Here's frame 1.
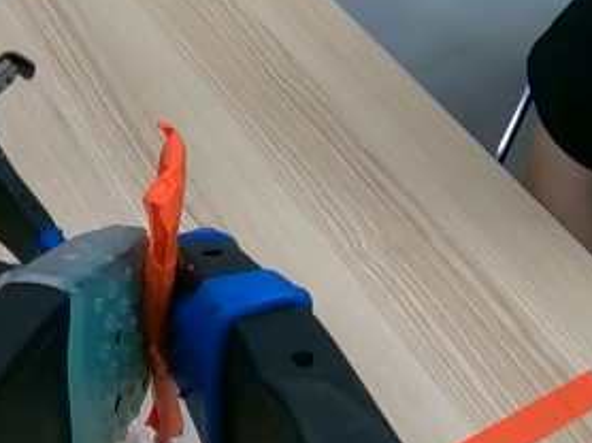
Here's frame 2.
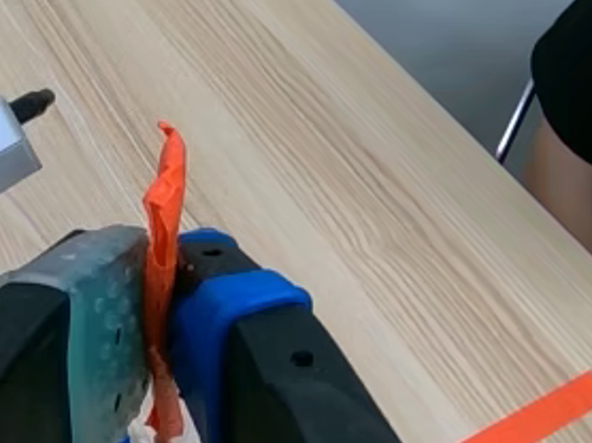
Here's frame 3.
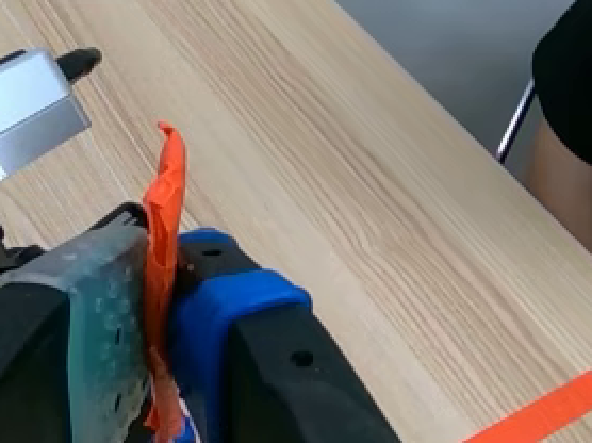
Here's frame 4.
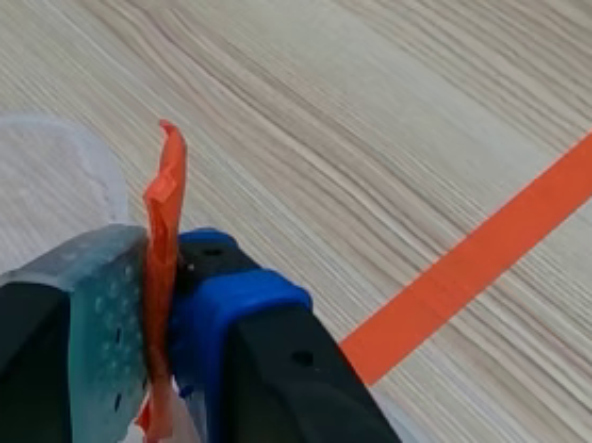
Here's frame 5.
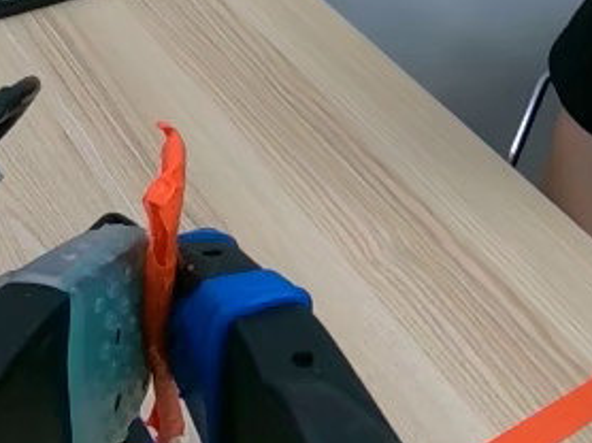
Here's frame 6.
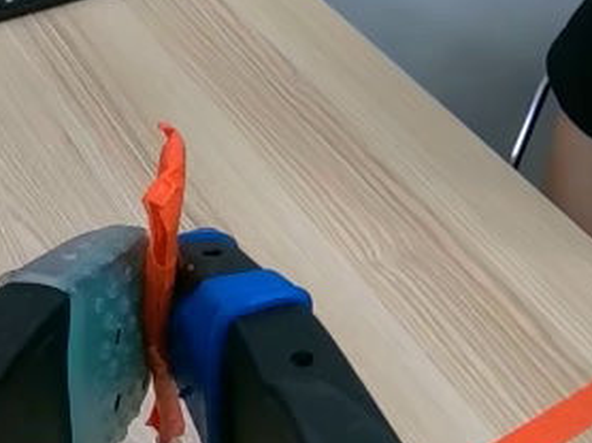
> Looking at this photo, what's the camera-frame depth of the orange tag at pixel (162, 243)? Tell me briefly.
Close to 12.1 centimetres.
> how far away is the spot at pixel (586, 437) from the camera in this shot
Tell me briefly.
About 47.3 centimetres from the camera.
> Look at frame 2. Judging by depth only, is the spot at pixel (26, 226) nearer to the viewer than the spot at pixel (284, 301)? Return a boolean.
false
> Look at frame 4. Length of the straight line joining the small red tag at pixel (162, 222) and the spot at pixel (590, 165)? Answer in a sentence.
That's roughly 26.1 centimetres.
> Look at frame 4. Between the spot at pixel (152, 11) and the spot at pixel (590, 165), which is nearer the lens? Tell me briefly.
Going with the spot at pixel (590, 165).
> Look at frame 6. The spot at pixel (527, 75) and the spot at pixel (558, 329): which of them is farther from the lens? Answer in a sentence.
The spot at pixel (527, 75) is the farther one.
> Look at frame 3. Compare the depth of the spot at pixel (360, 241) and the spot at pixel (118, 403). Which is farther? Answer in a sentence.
The spot at pixel (360, 241) is the more distant one.
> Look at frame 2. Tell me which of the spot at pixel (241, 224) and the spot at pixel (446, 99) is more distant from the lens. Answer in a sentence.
My answer is the spot at pixel (446, 99).
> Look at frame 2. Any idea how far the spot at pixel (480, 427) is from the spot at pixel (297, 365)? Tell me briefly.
41.2 centimetres or so.
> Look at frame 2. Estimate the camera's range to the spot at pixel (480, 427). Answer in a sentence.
It's roughly 47.7 centimetres from the lens.
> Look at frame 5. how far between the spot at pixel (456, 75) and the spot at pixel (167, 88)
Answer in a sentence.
They're about 46.0 centimetres apart.
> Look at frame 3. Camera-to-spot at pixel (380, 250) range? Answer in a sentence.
The depth is 55.3 centimetres.
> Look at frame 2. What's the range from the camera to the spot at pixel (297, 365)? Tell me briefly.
Around 9.1 centimetres.
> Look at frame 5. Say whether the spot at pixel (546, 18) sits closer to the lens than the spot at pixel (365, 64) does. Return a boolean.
false
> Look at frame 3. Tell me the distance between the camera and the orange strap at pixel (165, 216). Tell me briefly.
Estimated at 12.0 centimetres.
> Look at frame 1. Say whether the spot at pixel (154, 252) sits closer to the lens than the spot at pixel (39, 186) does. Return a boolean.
true
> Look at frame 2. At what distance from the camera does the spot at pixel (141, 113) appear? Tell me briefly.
Depth: 60.8 centimetres.
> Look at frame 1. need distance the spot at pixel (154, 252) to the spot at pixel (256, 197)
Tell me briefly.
roughly 45.0 centimetres
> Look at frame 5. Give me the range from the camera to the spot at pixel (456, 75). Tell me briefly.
Looks like 99.9 centimetres.
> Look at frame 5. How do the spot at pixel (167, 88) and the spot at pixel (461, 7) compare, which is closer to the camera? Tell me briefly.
The spot at pixel (167, 88), by the look of it.
